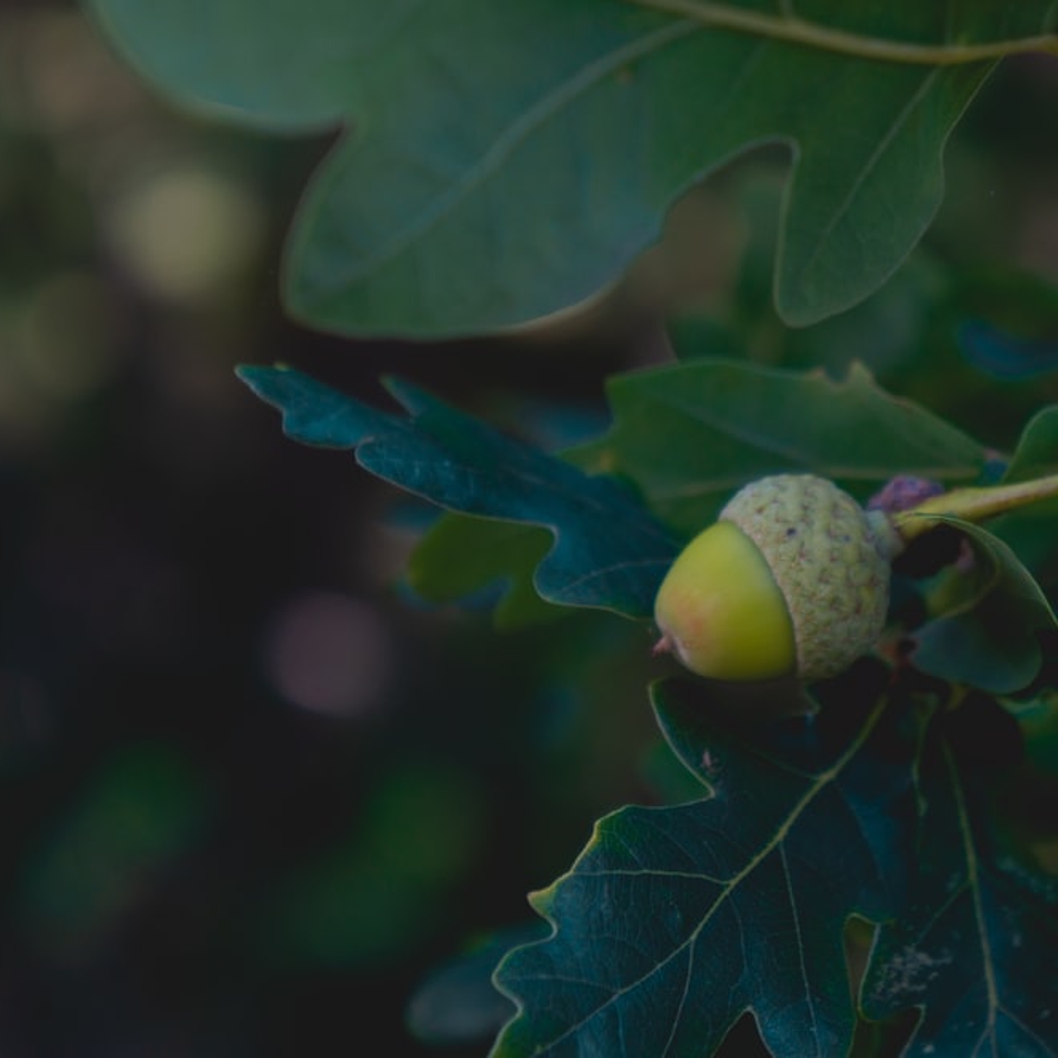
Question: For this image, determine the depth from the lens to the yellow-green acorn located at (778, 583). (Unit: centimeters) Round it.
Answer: 20

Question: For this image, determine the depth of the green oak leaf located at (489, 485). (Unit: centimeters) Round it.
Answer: 21

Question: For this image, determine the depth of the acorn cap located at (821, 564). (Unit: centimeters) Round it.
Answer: 20

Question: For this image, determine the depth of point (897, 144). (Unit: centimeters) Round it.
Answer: 21

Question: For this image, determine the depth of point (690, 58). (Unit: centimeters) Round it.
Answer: 21

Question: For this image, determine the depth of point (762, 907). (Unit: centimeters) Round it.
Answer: 20

